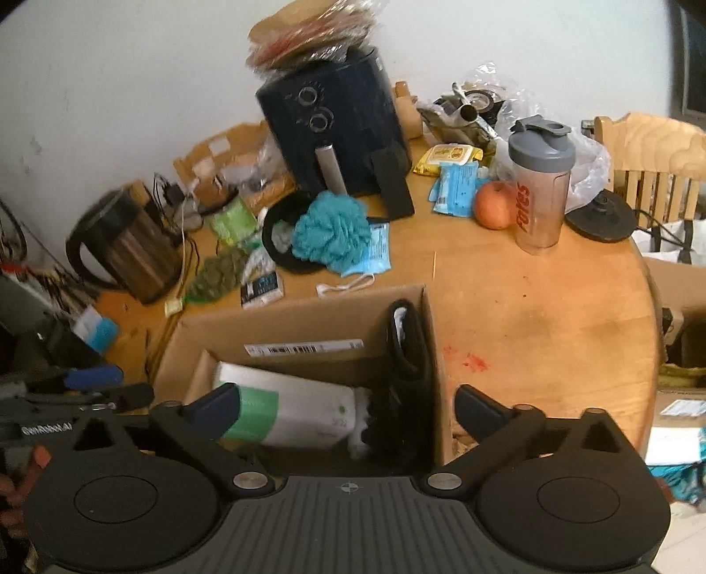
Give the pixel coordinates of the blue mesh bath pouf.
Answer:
(331, 232)

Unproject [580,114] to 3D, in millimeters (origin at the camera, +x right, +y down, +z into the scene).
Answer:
(709, -584, 695)

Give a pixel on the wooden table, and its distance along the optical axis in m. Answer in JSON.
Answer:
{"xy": [530, 300], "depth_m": 0.398}

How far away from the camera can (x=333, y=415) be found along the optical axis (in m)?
0.29

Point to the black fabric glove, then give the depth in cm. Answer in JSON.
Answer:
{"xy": [403, 349], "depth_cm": 23.8}

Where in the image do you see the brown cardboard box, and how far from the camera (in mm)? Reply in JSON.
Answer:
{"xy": [309, 317], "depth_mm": 288}

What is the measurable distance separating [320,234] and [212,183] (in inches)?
10.91

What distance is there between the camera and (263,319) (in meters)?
0.30

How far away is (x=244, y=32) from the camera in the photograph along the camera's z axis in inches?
26.05

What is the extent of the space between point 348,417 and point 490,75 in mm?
780

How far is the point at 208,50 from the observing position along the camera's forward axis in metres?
0.70

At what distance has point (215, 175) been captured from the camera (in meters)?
0.58

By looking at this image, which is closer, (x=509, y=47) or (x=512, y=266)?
(x=512, y=266)

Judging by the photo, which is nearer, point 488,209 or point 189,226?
point 488,209

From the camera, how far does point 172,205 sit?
91.9cm

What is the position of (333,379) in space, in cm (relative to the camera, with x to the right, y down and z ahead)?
(-1.6, 7.9, 35.2)

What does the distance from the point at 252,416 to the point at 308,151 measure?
1.620 ft

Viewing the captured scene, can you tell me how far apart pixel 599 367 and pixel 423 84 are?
82.0cm

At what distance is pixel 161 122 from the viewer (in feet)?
2.93

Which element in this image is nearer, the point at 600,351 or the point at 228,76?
the point at 600,351

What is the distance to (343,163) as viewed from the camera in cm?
58.7
